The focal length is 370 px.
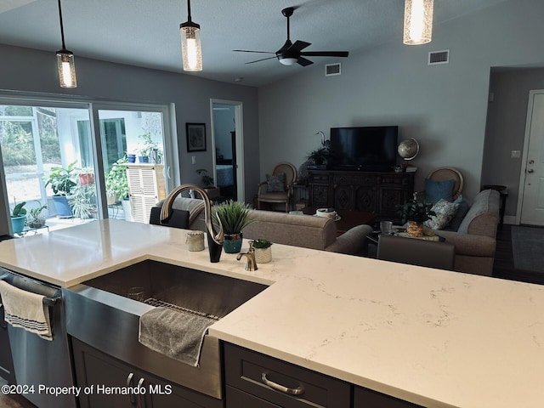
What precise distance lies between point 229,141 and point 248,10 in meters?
6.01

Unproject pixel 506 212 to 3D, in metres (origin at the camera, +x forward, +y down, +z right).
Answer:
(6.30, 0.15, 3.96)

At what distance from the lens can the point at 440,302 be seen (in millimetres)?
1366

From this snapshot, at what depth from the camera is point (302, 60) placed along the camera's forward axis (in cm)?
430

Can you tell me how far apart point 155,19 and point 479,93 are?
4.71m

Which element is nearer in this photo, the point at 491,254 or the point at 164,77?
the point at 491,254

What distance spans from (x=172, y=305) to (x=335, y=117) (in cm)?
553

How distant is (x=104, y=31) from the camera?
12.0 ft

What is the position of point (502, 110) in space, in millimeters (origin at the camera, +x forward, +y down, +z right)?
(6074, -1531, 3761)

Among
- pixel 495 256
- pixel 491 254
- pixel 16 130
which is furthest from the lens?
pixel 495 256

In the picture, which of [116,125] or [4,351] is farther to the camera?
[116,125]

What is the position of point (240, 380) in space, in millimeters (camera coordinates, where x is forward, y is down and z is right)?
(1197, 567, -100)

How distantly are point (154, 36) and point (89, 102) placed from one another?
118cm

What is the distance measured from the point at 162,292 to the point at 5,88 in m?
2.99

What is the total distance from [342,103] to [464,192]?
2550 mm

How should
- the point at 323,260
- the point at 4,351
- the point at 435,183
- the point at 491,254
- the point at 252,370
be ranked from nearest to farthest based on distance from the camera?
the point at 252,370
the point at 323,260
the point at 4,351
the point at 491,254
the point at 435,183

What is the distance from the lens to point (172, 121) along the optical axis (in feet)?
18.5

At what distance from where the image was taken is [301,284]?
1.54m

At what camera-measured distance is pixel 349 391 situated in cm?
101

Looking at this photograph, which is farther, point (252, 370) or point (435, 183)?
point (435, 183)

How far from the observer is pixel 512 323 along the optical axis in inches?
47.4

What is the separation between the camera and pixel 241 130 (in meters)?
7.17

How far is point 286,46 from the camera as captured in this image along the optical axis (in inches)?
160
